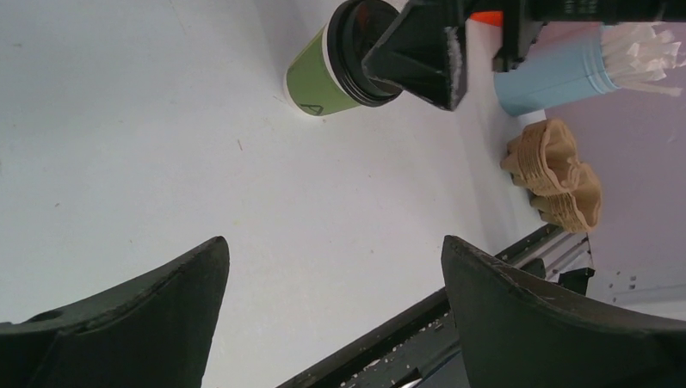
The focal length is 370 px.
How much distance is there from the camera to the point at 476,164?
1.900ft

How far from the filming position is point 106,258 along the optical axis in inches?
11.17

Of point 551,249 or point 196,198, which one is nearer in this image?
point 196,198

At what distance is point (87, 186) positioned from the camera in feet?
0.921

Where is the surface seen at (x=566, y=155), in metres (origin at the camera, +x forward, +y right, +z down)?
(0.607, 0.366, -0.063)

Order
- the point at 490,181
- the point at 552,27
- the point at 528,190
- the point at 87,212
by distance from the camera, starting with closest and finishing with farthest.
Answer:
1. the point at 87,212
2. the point at 490,181
3. the point at 528,190
4. the point at 552,27

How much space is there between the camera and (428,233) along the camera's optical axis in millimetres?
502

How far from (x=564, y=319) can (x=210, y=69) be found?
35.2cm

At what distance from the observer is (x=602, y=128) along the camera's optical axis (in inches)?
28.27

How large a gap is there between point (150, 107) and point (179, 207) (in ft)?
0.292

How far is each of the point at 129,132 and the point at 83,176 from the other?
4.9cm

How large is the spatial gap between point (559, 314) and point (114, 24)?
1.197ft

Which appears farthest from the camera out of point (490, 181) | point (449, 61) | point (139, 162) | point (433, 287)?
point (490, 181)

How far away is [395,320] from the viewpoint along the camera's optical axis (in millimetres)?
456

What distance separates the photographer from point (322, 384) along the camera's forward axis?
1.269 feet

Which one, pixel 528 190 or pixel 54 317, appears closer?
pixel 54 317

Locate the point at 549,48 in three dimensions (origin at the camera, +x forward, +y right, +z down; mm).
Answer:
(568, 315, -222)

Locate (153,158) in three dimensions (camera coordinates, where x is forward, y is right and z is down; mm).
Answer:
(311, -161, -30)

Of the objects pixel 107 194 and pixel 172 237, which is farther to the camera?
pixel 172 237

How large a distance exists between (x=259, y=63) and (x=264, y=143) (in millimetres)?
82

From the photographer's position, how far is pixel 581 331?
64 millimetres

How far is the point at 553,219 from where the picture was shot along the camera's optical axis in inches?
25.57

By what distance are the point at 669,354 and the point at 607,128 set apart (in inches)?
32.45
